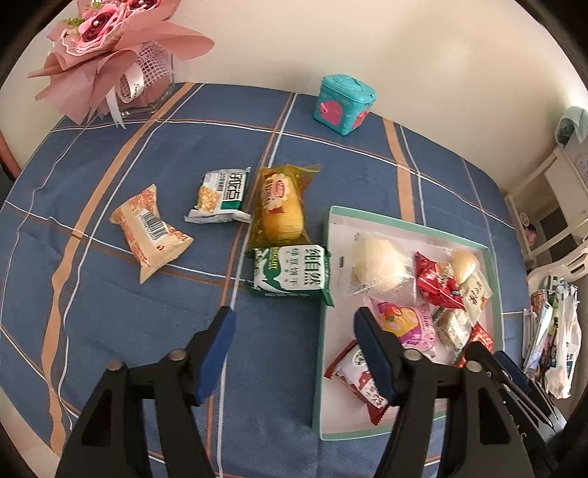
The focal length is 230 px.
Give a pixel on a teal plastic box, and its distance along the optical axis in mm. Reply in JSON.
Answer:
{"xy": [343, 103], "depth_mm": 279}

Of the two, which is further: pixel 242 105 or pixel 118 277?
pixel 242 105

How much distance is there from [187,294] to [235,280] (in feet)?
0.17

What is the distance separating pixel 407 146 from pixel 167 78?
49.0cm

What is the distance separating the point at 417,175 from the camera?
12.79 inches

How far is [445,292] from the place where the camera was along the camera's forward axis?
203mm

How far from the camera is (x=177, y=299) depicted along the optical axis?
7.60 inches

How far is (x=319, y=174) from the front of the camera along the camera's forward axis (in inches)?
11.08

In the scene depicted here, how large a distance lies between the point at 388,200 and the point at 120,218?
0.33 m

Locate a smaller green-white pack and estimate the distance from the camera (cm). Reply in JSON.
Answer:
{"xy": [220, 196], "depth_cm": 21.8}

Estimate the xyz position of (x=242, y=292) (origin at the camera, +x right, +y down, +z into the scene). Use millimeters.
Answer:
(-48, 38, 209)

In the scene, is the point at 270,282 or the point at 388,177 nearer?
the point at 270,282

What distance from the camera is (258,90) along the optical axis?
35.7 cm

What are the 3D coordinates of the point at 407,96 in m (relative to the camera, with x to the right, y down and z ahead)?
(0.233, -0.320, 0.334)

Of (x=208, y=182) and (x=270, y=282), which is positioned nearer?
(x=270, y=282)

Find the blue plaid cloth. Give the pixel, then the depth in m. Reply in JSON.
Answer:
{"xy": [110, 313], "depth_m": 0.169}

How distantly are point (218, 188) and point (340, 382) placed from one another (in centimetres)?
22.9

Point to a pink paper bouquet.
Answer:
(110, 48)

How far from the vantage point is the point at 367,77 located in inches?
12.64

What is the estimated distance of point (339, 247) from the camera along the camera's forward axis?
0.705 ft

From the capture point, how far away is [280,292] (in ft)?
0.62

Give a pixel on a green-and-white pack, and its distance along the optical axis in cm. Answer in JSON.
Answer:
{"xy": [290, 272], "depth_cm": 18.6}

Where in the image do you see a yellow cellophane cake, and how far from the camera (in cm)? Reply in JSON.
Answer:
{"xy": [280, 209], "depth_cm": 20.5}
